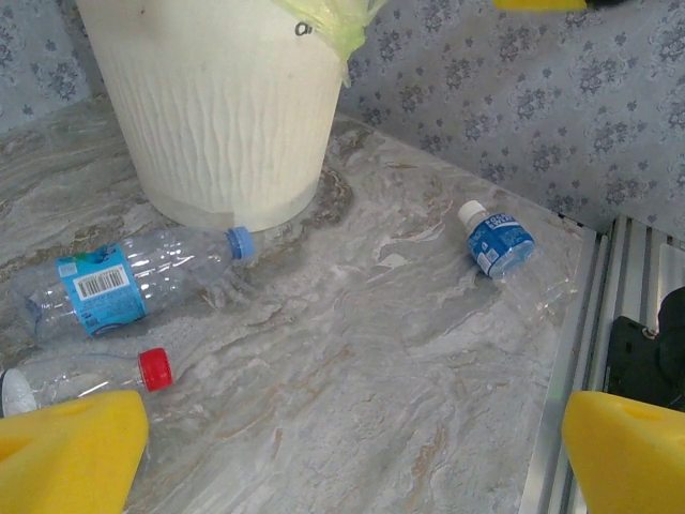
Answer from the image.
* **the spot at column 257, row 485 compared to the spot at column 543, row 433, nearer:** the spot at column 257, row 485
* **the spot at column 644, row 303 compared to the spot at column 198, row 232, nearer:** the spot at column 198, row 232
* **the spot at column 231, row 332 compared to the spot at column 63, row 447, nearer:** the spot at column 63, row 447
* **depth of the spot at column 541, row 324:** 0.47 m
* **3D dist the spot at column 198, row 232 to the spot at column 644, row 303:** 0.53 m
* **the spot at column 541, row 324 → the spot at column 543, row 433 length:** 0.12 m
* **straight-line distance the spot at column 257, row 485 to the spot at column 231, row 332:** 0.14 m
